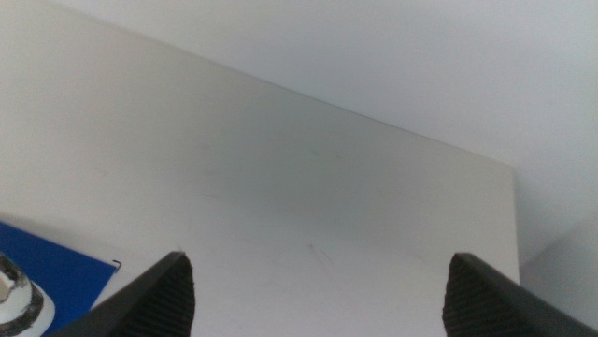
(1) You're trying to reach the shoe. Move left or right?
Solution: Left.
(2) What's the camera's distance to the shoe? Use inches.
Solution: 12.4 inches.
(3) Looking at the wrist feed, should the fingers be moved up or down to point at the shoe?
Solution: Down.
